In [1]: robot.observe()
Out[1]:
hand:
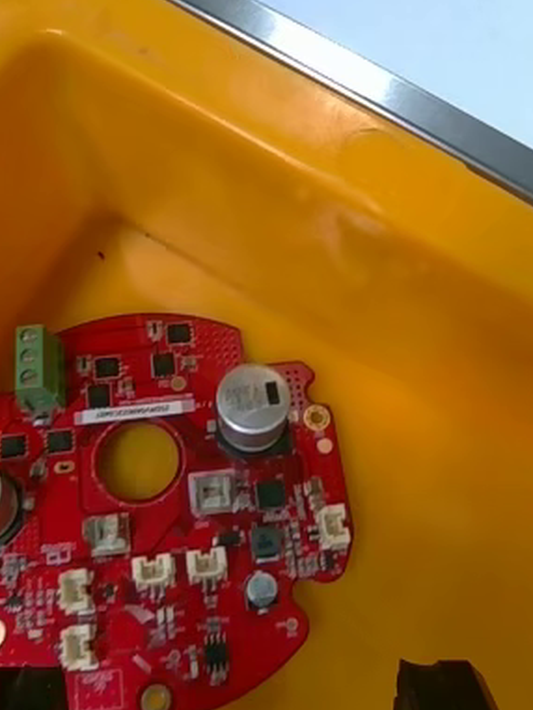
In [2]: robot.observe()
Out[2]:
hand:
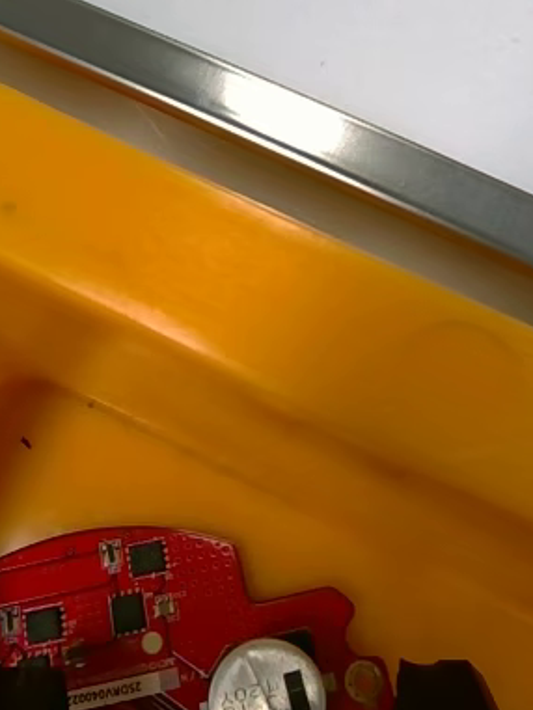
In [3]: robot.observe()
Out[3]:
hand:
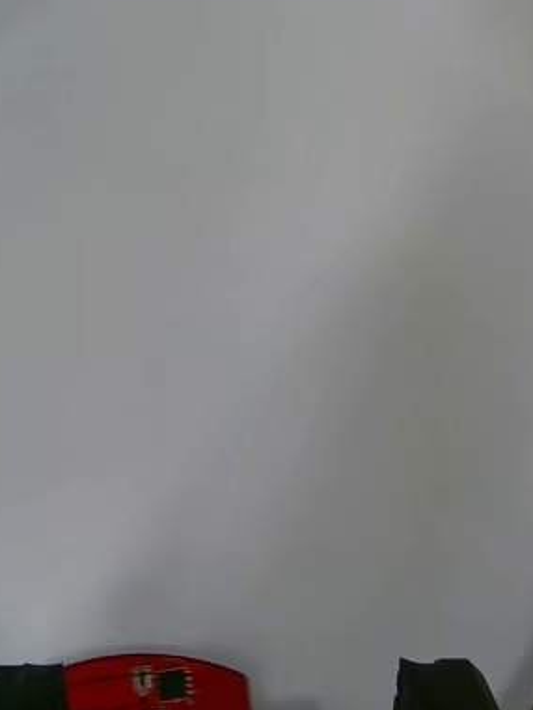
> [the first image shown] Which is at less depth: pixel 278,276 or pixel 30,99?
Pixel 30,99 is closer.
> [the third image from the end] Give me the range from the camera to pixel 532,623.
About 6.8 inches from the camera.
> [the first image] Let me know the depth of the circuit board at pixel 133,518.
Maybe 6.4 inches.
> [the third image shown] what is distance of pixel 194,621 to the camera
It's roughly 5.8 inches from the lens.
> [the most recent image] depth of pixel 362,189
6.7 inches.
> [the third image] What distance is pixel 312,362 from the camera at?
Somewhere near 6.4 inches.
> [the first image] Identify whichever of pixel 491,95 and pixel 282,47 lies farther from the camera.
Looks like pixel 491,95.
